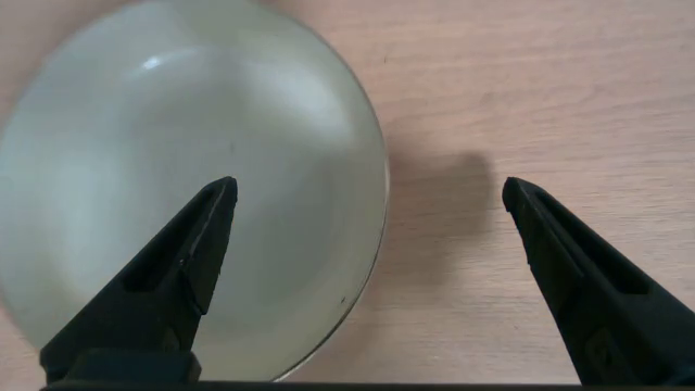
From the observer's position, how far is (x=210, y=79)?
0.488ft

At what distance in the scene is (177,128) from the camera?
0.152 metres

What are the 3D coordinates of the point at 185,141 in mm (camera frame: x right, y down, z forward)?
(-70, -23, 153)

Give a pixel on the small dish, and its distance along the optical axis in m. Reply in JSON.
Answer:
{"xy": [196, 120], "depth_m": 0.151}

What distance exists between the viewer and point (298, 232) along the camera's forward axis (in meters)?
0.147

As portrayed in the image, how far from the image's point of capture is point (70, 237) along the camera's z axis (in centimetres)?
14.2

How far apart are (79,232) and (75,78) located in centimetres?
6.2

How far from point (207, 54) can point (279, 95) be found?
0.114 feet

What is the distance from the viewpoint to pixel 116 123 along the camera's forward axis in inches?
5.88

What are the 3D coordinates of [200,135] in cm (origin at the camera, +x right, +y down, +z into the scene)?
(-6.3, -2.5, 15.2)

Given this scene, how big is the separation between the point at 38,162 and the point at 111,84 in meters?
0.041

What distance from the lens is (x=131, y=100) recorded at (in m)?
0.149

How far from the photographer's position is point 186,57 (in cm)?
14.7

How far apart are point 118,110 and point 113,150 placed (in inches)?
0.69

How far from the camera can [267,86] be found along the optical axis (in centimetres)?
14.6
